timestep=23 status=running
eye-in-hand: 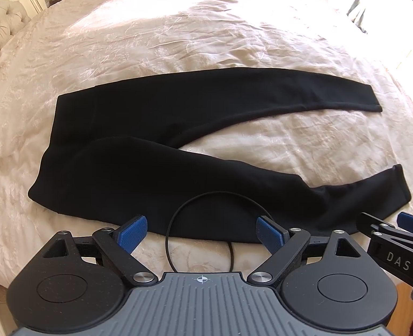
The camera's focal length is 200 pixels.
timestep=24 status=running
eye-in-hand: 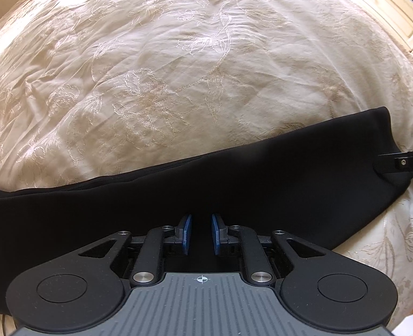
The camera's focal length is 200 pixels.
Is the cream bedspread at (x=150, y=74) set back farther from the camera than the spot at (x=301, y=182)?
yep

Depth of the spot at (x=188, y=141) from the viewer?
0.165 m

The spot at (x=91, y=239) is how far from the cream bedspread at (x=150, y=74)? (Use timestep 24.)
0.165 m

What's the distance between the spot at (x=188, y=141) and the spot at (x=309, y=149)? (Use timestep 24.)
0.100 m

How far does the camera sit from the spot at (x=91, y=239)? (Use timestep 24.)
0.135 m

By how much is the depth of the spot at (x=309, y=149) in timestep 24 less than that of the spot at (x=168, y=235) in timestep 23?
0.150 m

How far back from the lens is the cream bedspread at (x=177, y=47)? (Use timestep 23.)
0.457 m

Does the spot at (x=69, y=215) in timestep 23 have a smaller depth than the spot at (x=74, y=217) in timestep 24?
nope

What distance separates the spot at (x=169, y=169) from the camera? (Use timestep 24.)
0.146 m

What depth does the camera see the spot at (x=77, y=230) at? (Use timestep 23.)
0.297 m

